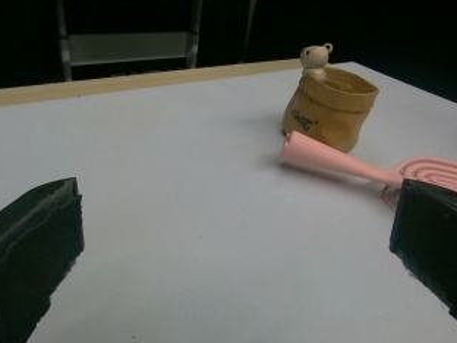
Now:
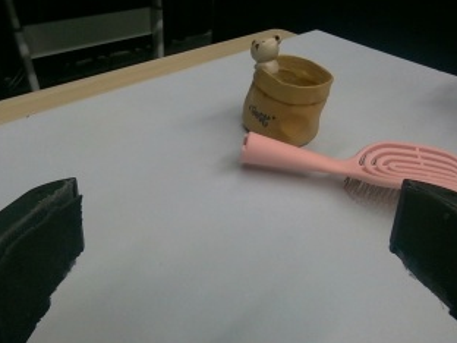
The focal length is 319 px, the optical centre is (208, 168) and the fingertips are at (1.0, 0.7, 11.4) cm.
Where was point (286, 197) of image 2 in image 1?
[323, 197]
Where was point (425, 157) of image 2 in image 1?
out of view
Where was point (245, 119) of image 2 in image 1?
[285, 125]
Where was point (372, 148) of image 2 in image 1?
[413, 162]
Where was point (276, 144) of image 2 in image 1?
[318, 145]
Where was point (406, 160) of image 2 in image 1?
[447, 176]
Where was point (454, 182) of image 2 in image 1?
out of view
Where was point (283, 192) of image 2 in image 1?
[321, 193]
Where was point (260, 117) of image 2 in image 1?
[302, 122]
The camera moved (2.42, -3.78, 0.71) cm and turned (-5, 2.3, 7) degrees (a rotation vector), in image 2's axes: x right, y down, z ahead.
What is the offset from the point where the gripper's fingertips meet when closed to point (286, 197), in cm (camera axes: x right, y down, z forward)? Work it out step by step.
Same point in image 1: (323, 197)
Lens distortion: small
Corrected for the turn = (323, 197) rotated by (5, -2.3, -7) degrees = (309, 156)
Shift in y = 156 - 197 = -41 px
Pixels from centre = 156 - 168 = -12 px
Depth = (focal length * move down - pixels from centre * move ahead) / shift = (319 * (-3.78) - (-12) * 0.71) / (-41) = (-1205.82 - (-8.52)) / (-41) = -1197.3 / (-41) = 29.2 cm
Right of the camera = (x - centre x) * depth / focal length = (286 - 208) * 29.2 / 319 = 7.1 cm
Down from the camera = (y - centre y) * depth / focal length = (197 - 168) * 29.2 / 319 = 2.7 cm
Offset = (right, down, depth) - fingertips = (7.1, 2.7, 29.2) - (1.0, 0.7, 11.4) = (6.1, 2.0, 17.8) cm
Would closing now pinch that exact spot? no
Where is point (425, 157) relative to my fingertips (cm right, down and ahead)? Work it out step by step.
Same point in image 1: out of view, so can't triangulate
Estimated depth ≈ 29.6 cm
Right of the camera ≈ 20.4 cm
Down from the camera ≈ -1.0 cm
Offset = (right, down, depth) - fingertips = (20.4, -1.0, 29.6) - (1.0, 0.7, 11.4) = (19.4, -1.7, 18.2) cm
Would closing now pinch that exact spot? no
